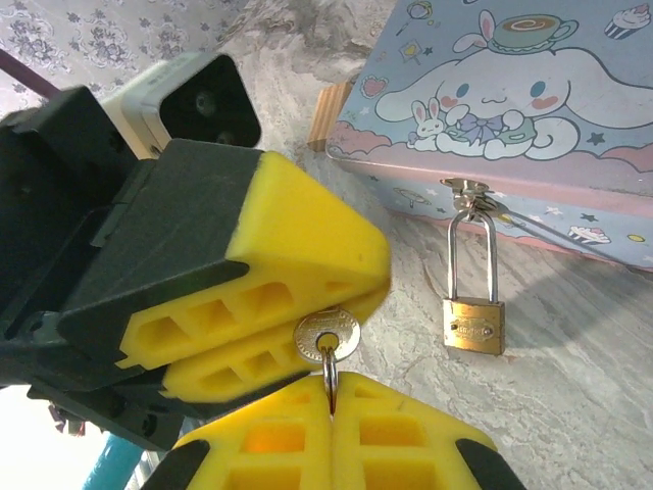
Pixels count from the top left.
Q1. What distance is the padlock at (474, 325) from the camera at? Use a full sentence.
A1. Measured from the camera, the padlock at (474, 325) is 20.0 cm away.

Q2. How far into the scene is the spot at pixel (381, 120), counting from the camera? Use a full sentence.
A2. From where the picture was taken, the spot at pixel (381, 120) is about 21.5 cm away.

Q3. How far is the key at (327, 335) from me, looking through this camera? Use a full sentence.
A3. The z-distance from the camera to the key at (327, 335) is 9.2 cm.

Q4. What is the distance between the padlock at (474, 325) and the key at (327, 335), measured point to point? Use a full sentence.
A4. distance from the padlock at (474, 325) to the key at (327, 335) is roughly 13.3 cm

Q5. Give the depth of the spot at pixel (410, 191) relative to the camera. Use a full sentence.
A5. The distance between the camera and the spot at pixel (410, 191) comes out to 22.5 cm.

